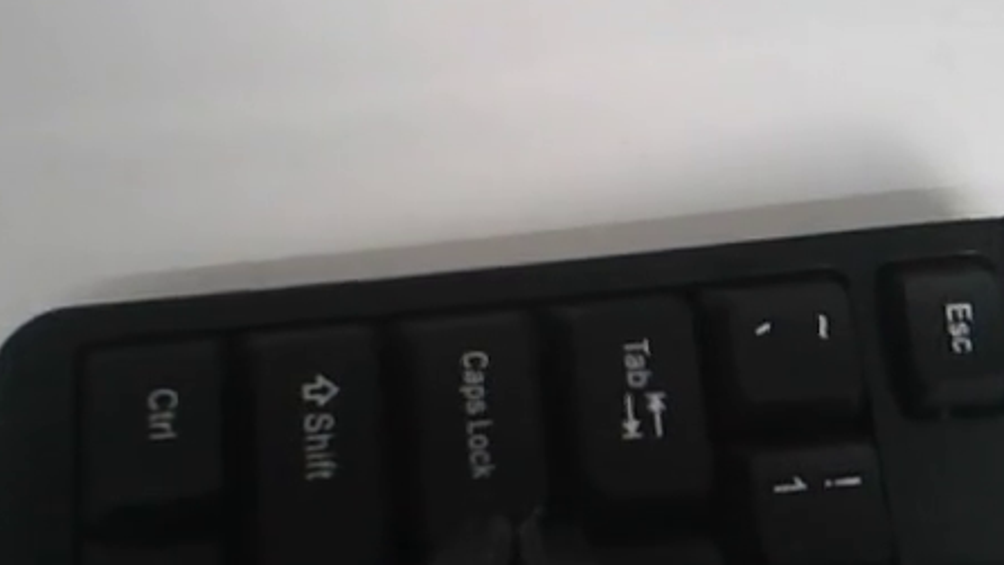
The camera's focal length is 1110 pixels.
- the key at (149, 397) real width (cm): 1.7
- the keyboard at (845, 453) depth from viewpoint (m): 0.128
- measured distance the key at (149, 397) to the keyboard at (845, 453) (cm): 8.2
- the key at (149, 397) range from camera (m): 0.134
